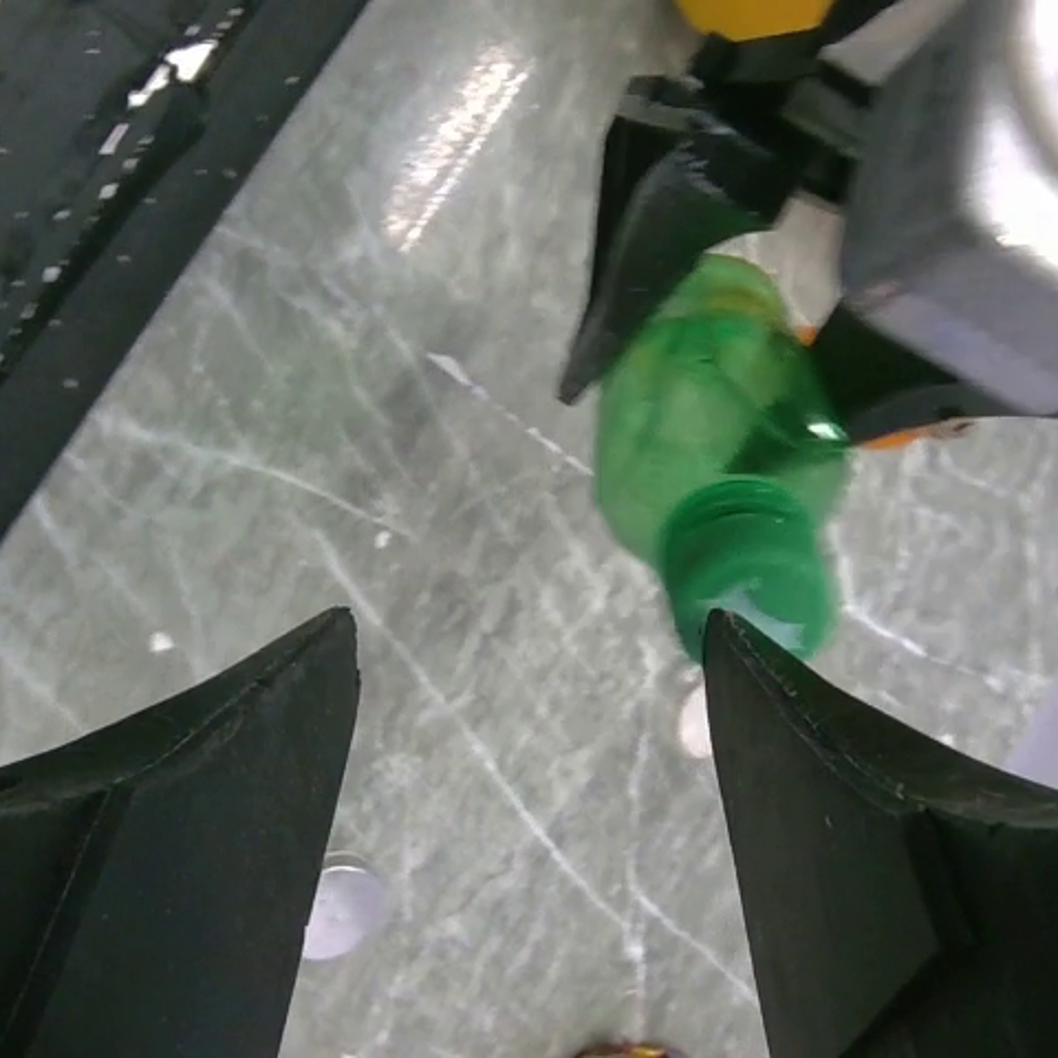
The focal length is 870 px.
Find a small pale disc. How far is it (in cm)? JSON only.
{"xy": [347, 904], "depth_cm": 44.1}
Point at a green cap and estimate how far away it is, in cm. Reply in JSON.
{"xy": [746, 547], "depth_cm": 14.9}
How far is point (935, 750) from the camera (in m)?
0.087
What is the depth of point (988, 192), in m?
0.093
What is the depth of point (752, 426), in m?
0.190
